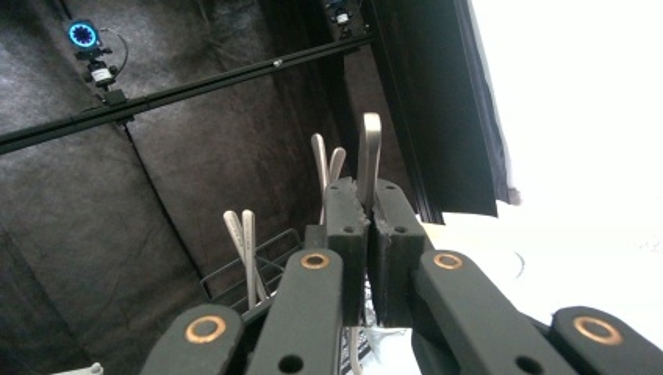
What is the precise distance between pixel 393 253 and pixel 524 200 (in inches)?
80.71

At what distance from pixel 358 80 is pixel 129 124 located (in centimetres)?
91.2

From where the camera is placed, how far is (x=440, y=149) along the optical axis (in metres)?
1.505

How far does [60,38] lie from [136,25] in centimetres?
19.7

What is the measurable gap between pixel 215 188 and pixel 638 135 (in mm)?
1670

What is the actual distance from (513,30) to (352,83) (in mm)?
777

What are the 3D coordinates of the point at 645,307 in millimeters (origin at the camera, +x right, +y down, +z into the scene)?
(285, 109, 306)

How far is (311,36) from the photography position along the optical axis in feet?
4.418

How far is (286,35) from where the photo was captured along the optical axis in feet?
4.163

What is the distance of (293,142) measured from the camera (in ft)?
4.285

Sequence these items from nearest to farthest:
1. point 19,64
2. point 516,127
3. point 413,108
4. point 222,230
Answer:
1. point 19,64
2. point 222,230
3. point 413,108
4. point 516,127

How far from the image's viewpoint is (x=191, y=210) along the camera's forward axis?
115.1 centimetres

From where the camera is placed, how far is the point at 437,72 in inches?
54.26

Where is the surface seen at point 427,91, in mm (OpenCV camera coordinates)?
(415, -406, 1437)

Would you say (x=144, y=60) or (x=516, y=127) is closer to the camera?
(x=144, y=60)

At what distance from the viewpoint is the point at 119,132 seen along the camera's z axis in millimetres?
1033

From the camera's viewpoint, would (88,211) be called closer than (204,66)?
Yes

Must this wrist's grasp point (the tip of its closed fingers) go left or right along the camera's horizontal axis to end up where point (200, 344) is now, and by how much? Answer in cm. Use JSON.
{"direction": "left", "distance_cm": 2.9}

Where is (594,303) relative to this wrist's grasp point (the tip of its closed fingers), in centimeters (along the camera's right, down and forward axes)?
(24.8, 10.5, 21.3)

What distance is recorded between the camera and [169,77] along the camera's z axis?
107.7cm

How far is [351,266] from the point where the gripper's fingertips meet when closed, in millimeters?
31

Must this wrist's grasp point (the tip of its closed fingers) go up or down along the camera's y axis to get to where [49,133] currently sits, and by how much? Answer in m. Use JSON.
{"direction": "up", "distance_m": 0.147}

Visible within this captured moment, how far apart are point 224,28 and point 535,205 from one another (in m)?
1.727

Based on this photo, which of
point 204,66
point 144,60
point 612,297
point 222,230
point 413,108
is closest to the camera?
point 612,297

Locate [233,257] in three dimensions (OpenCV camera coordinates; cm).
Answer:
(-35.0, 25.5, 123.6)

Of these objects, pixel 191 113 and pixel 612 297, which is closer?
pixel 612 297

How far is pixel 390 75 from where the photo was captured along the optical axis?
1.442 meters
